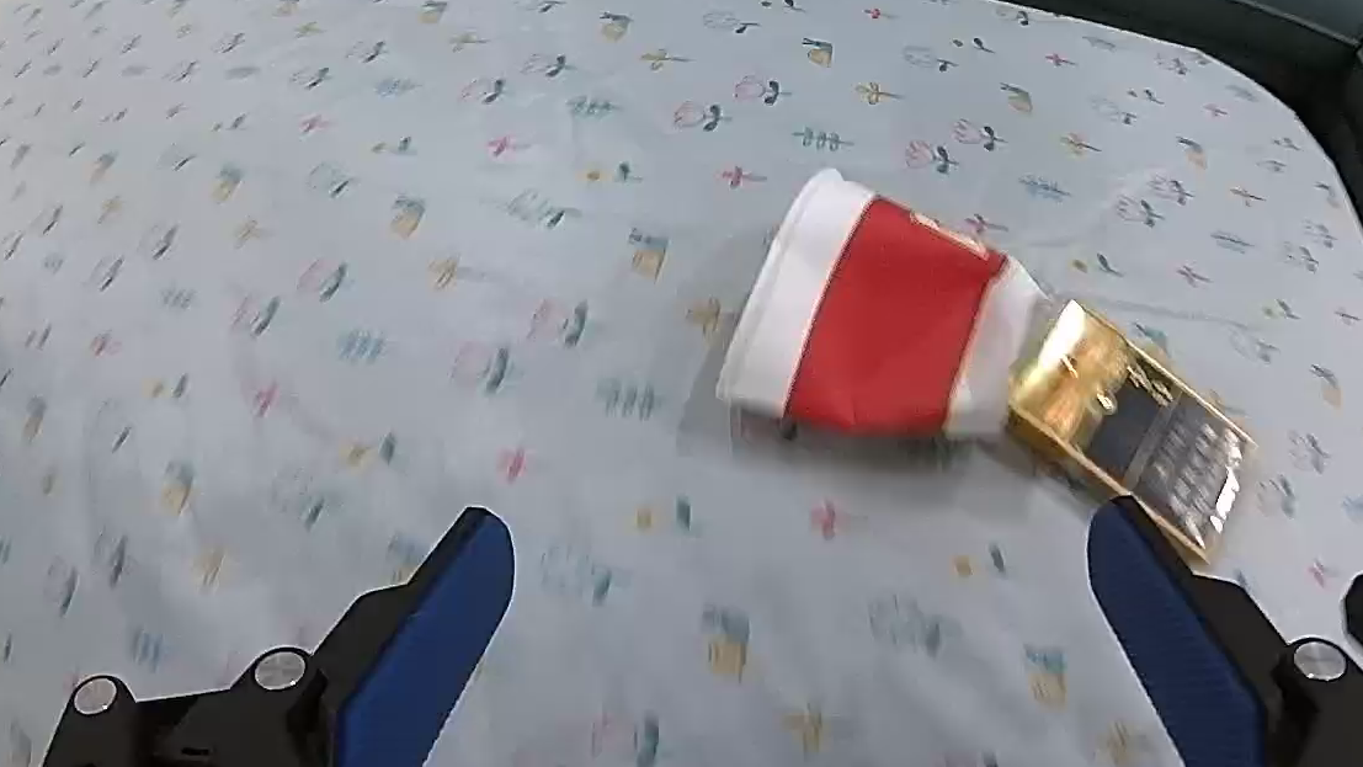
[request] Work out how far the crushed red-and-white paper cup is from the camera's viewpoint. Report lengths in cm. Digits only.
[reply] 22.0
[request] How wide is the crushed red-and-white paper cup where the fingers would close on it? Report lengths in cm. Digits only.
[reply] 7.9
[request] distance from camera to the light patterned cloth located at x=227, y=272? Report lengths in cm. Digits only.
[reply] 23.2
